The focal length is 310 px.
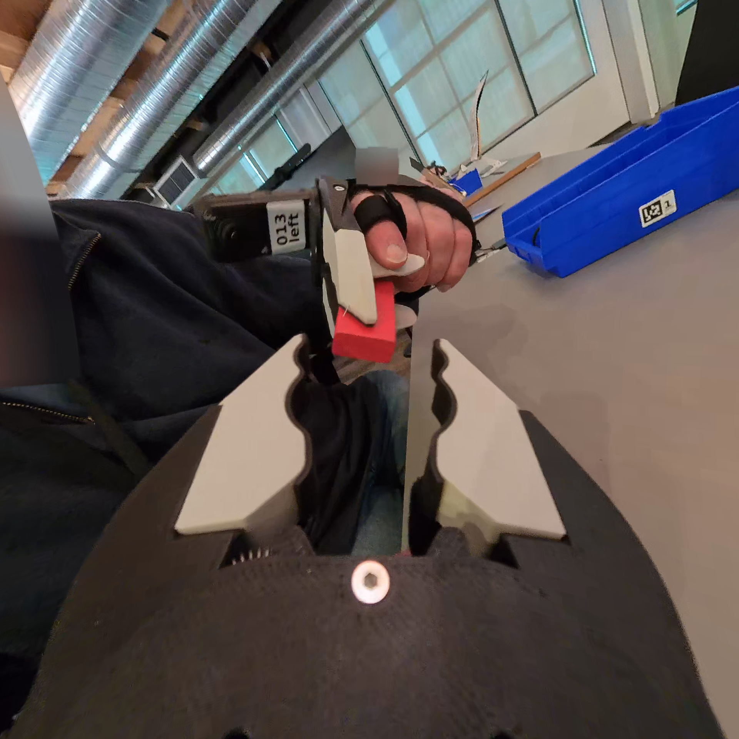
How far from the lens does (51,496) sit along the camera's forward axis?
0.752 feet

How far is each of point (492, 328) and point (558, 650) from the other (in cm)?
48.9

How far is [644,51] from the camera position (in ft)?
11.396

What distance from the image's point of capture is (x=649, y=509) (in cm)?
19.2

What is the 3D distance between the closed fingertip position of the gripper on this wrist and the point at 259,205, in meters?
0.149

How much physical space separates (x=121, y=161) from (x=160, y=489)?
439.2cm

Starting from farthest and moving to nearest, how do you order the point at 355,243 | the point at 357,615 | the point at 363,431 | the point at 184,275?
the point at 363,431 → the point at 184,275 → the point at 355,243 → the point at 357,615

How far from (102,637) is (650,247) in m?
0.595

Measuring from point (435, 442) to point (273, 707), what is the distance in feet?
0.184

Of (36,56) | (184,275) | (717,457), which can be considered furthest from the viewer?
(36,56)

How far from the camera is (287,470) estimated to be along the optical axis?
0.072 metres

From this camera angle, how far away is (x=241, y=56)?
11.263ft

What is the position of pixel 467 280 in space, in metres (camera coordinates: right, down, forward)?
(0.237, -0.216, 0.748)

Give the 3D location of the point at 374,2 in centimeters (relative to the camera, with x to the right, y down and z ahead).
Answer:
(5.6, -392.2, 331.4)

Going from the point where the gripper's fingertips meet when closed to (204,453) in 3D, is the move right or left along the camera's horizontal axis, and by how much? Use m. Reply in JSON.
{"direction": "left", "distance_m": 0.041}

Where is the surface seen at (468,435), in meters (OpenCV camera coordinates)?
(0.026, 0.017, 0.082)

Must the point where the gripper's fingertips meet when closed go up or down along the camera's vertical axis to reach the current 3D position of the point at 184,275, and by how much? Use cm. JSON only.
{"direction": "up", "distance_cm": 9.4}

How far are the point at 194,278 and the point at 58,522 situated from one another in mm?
259

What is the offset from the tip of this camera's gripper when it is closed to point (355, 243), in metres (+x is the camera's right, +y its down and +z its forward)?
(-0.008, -0.051, 0.009)

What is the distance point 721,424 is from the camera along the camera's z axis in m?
0.207

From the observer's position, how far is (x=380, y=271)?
0.581ft

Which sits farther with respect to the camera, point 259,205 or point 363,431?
point 363,431

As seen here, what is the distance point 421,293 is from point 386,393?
9.23 inches

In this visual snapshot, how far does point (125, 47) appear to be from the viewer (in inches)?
86.79

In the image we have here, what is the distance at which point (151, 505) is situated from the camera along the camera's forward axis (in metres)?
0.064

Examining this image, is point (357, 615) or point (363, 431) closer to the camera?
point (357, 615)

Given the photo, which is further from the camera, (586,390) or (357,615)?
(586,390)
